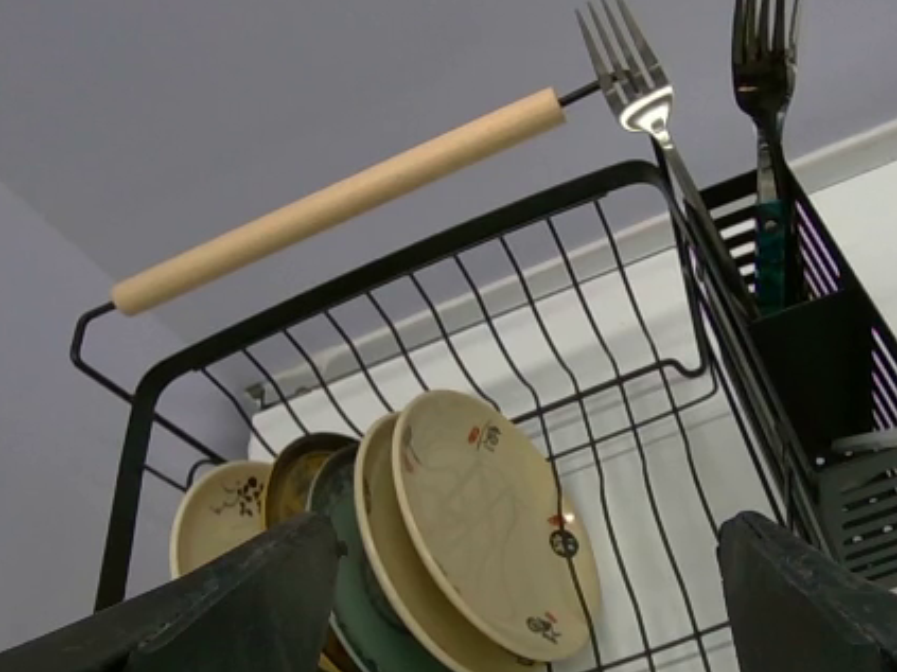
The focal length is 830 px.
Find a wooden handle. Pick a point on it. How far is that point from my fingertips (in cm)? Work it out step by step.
Where the fingertips would meet: pixel (522, 521), depth: about 14.9 cm
Wooden handle: pixel (537, 113), depth: about 38.6 cm
Forward = object depth - fingertip depth = 38.6 - 14.9 = 23.7 cm
Right of the fingertips: about -0.2 cm
Down from the fingertips: about -16.4 cm
Distance = sqrt(forward^2 + right^2 + down^2) = sqrt(23.7^2 + (-0.2)^2 + (-16.4)^2) = 28.8 cm
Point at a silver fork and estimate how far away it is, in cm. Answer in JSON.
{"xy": [630, 79], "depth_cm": 34.8}
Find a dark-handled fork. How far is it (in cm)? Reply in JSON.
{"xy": [764, 37], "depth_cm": 33.1}
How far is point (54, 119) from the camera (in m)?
0.491
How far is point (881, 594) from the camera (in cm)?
10.0
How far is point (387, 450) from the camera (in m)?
0.390
